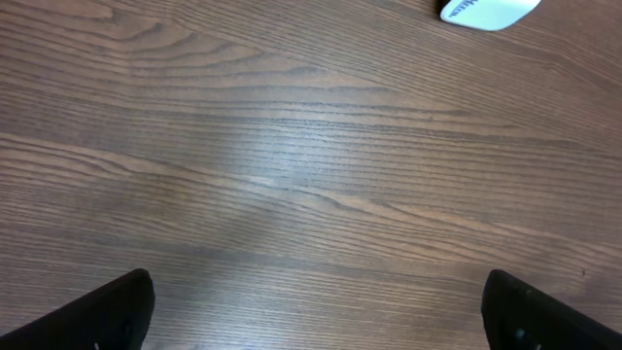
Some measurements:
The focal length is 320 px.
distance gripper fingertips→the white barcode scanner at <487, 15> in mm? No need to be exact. ~359 mm
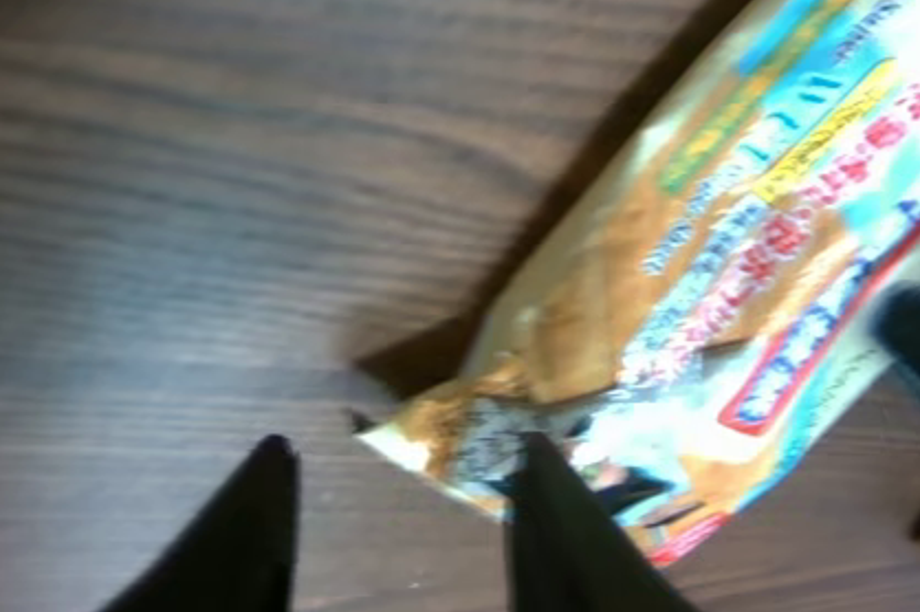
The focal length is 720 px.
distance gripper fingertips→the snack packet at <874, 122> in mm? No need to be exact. ~120 mm
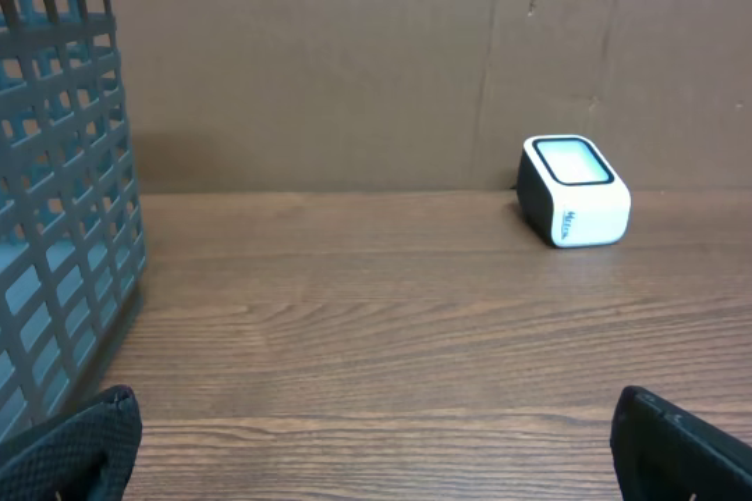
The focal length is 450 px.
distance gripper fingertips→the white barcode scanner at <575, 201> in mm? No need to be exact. ~431 mm
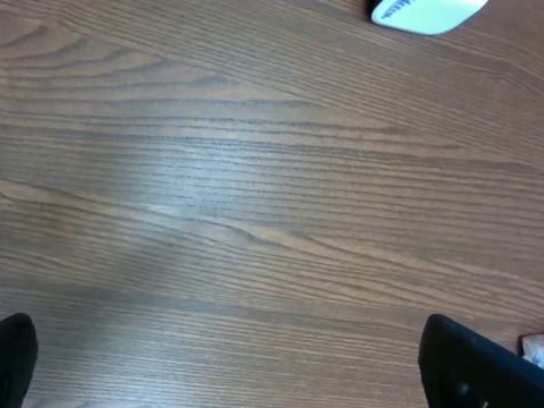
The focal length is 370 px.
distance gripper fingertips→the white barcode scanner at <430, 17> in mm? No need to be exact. ~363 mm
